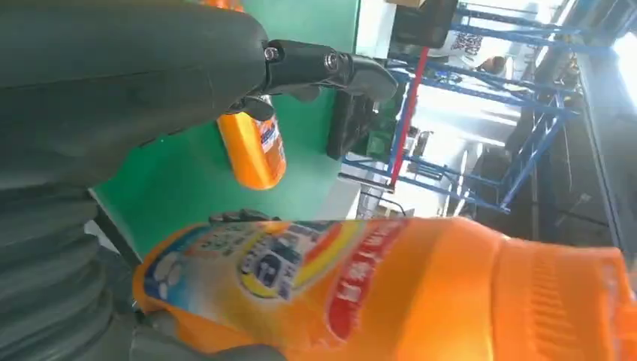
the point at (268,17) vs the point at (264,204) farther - The point at (264,204)
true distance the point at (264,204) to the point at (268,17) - 33.1 cm
